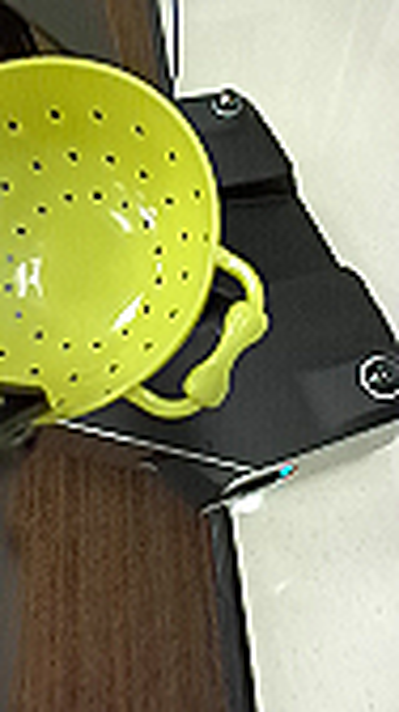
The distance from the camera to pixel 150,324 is 6.1 inches.
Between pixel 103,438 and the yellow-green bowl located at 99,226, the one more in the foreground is the yellow-green bowl located at 99,226.
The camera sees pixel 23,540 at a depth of 24.5 inches.
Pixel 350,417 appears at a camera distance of 17.7 inches.
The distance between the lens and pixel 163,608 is 24.9 inches.
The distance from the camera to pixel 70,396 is 5.8 inches.
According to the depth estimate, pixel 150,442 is 16.7 inches from the camera.
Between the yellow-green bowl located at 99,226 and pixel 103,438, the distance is 12.4 inches.
